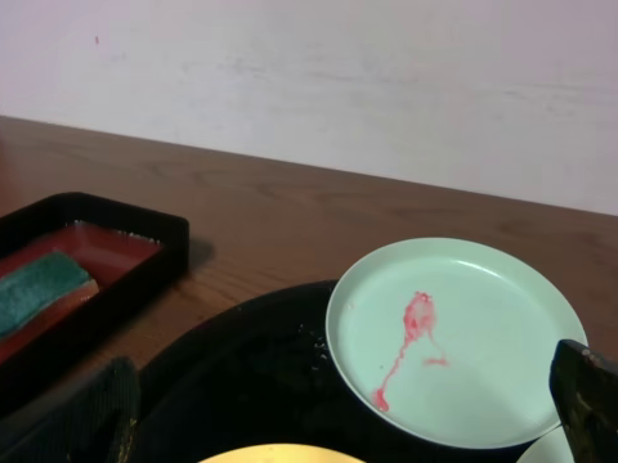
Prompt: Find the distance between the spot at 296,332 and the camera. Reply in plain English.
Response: It's roughly 333 mm from the lens.

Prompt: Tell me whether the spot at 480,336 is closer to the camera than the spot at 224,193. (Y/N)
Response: Y

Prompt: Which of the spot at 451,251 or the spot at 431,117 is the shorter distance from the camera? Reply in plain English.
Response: The spot at 451,251 is closer to the camera.

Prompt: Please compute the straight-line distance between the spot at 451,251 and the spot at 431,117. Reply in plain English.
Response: roughly 272 mm

